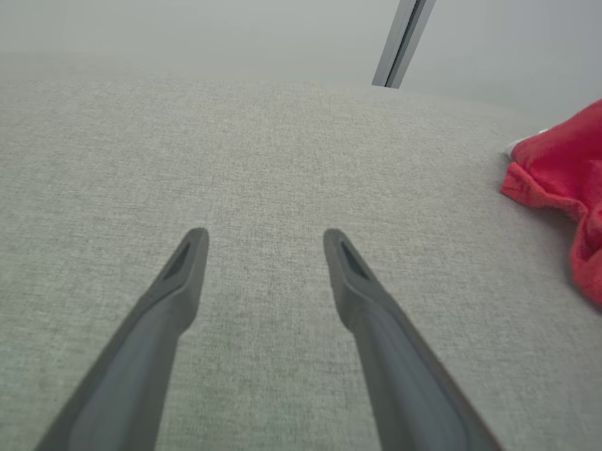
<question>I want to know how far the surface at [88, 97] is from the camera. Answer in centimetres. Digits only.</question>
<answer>24</answer>
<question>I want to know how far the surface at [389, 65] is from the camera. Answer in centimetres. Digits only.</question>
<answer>63</answer>
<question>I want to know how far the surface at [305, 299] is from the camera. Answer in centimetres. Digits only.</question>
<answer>14</answer>
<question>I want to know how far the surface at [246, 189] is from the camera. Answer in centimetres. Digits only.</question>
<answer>18</answer>
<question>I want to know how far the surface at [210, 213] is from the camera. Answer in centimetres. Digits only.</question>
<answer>17</answer>
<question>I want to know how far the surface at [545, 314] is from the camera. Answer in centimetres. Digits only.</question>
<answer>16</answer>
